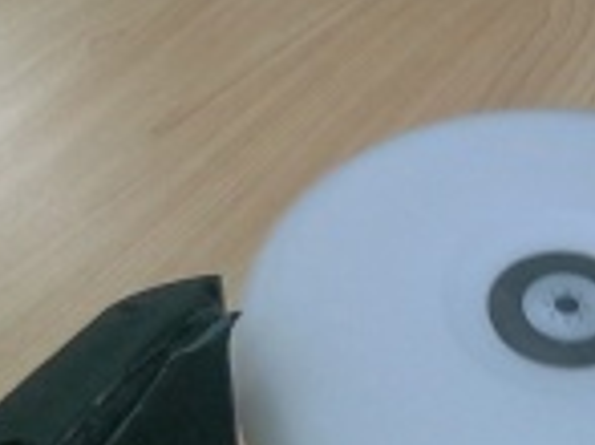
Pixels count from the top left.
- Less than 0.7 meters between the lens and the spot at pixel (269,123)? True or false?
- True
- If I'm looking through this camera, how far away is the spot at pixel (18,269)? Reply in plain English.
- Relative to the camera, the spot at pixel (18,269) sits at a depth of 0.29 meters.
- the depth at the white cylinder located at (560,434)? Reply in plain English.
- The white cylinder located at (560,434) sits 0.08 meters from the camera.
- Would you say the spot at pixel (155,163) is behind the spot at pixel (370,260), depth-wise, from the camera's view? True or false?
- True
